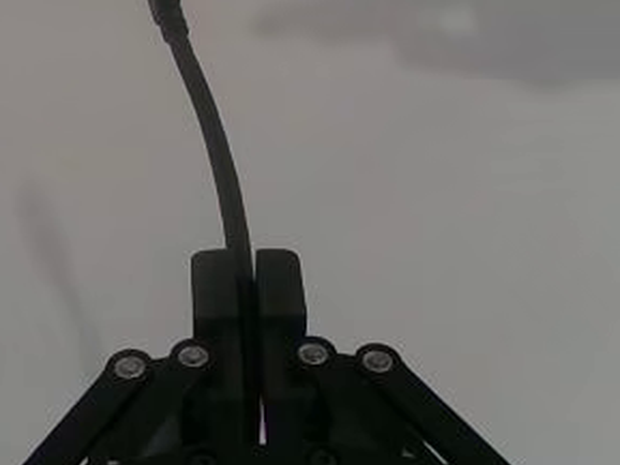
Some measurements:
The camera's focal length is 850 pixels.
- Are the camera and the point at (558, 371) separated by more than 10 cm? Write 1 for yes and 0 for no.
- 1
- What is the true 3D distance from the point at (616, 35) to the point at (558, 371)?
- 13.2 cm.
- Depth of the point at (282, 50) from the viewer?
- 31.2 cm.
